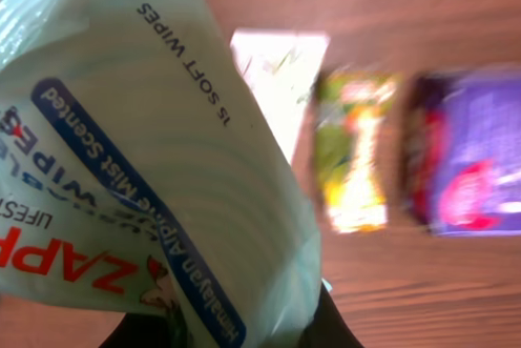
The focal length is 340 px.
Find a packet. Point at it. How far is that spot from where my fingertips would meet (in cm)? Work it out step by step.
Where the fingertips would meet: pixel (221, 280), depth ≈ 9.5 cm
Packet: pixel (355, 94), depth ≈ 25.5 cm
Ahead = object depth − fingertip depth = 25.5 − 9.5 = 16.0 cm
Right of the fingertips ≈ 9.9 cm
Down from the fingertips ≈ -8.3 cm
Distance = √(ahead² + right² + down²) = √(16.0² + 9.9² + (-8.3)²) = 20.6 cm
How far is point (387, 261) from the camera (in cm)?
33.9
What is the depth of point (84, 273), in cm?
7.2
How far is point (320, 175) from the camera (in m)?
0.302
